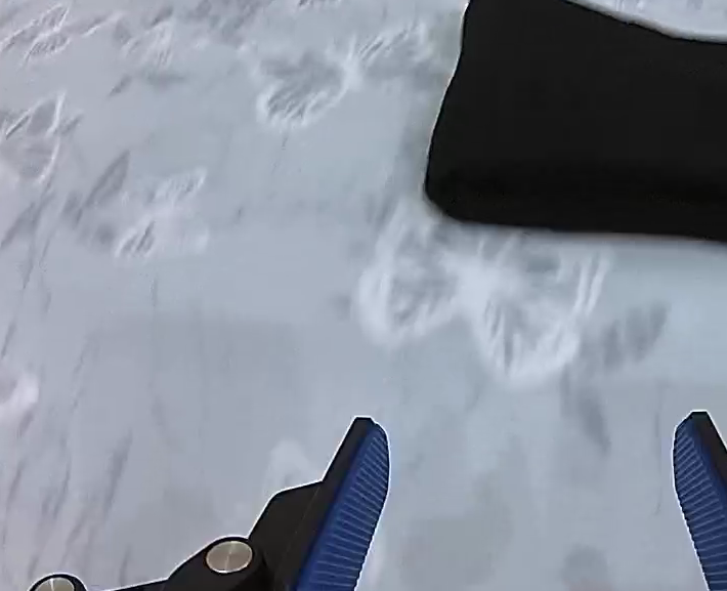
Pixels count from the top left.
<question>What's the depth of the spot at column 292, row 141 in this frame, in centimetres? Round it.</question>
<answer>36 cm</answer>
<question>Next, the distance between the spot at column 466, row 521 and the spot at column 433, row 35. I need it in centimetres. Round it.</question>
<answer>37 cm</answer>
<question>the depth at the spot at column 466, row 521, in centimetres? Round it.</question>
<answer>21 cm</answer>
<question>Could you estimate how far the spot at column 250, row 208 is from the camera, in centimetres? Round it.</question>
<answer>33 cm</answer>
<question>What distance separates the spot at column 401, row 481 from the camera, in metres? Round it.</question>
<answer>0.22 m</answer>
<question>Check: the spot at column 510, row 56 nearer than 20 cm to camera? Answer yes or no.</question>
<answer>no</answer>
